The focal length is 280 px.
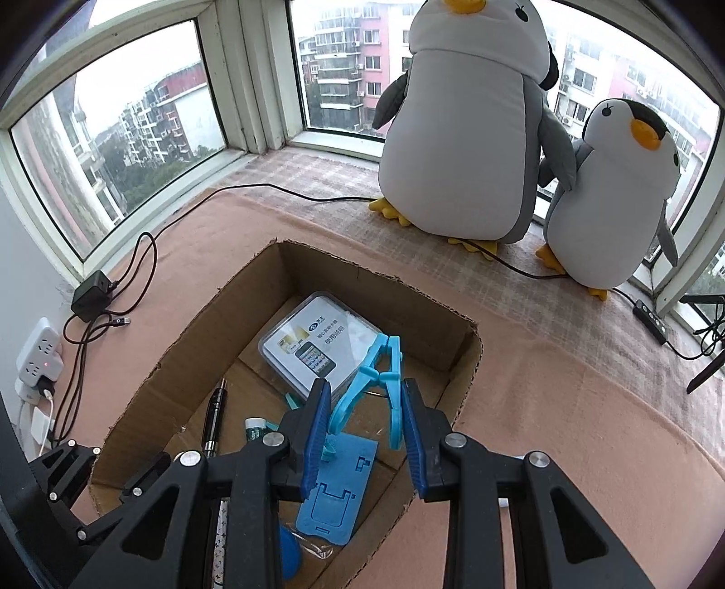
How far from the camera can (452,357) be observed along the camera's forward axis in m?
0.19

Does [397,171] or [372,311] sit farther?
[397,171]

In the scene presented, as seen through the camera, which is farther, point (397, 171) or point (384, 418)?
point (397, 171)

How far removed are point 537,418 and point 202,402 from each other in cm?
27.3

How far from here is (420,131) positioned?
0.705ft

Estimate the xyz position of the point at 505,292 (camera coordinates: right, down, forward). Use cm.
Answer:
(14.0, -2.2, 25.2)

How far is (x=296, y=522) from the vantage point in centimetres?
14.6

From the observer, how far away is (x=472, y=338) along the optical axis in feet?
0.52

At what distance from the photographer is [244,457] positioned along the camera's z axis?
65mm

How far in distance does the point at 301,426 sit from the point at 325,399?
0.064ft

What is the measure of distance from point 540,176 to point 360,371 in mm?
264

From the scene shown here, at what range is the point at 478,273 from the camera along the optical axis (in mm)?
266

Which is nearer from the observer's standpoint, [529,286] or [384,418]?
[384,418]

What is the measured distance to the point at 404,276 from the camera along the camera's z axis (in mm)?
265

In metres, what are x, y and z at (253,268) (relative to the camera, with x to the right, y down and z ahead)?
(-0.083, -0.035, 0.198)

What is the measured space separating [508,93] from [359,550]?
32.5 cm

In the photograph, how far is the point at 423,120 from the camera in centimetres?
20.7

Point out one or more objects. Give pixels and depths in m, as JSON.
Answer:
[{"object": "light-blue clothespin", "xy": [379, 381], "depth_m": 0.119}, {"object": "cardboard box", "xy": [458, 357], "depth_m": 0.180}]
